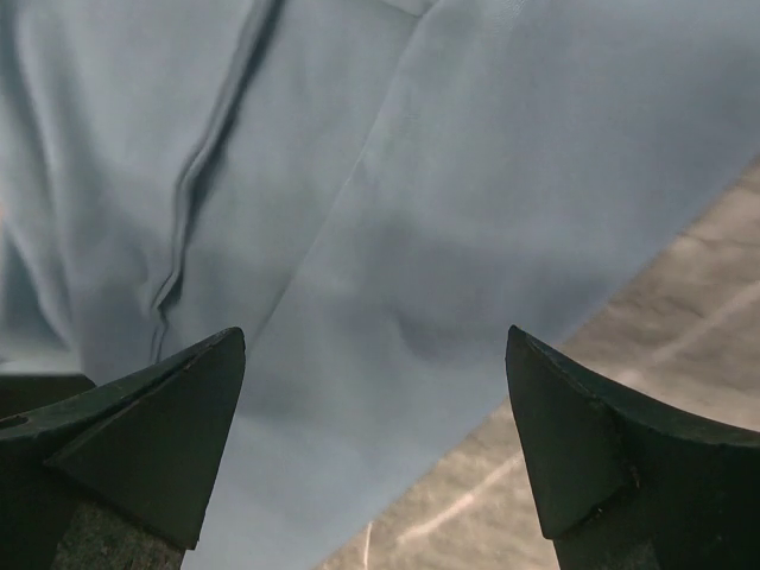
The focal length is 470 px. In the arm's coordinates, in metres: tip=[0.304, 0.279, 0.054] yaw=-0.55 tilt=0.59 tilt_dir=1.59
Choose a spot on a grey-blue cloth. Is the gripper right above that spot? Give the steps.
Grey-blue cloth: at (368, 183)
Going straight down, the gripper lands at: (412, 291)
Error right in the image ≈ -0.018 m
Error up in the image ≈ 0.042 m
Image right, in the arm's axes = (cos(yaw), sin(yaw)) = (cos(-0.55), sin(-0.55)) = (0.853, -0.523)
Image up, in the arm's axes = (-sin(yaw), cos(yaw)) = (0.523, 0.853)
Move = error right × image right + error up × image up = -0.018 × (0.853, -0.523) + 0.042 × (0.523, 0.853) = (0.007, 0.045) m
New position = tip + move = (0.304, 0.279) + (0.007, 0.045) = (0.311, 0.324) m
Length of the move = √(0.007² + 0.045²) = 0.046 m
Lined up (within 0.02 m)? 0.046 ≥ 0.02, so no
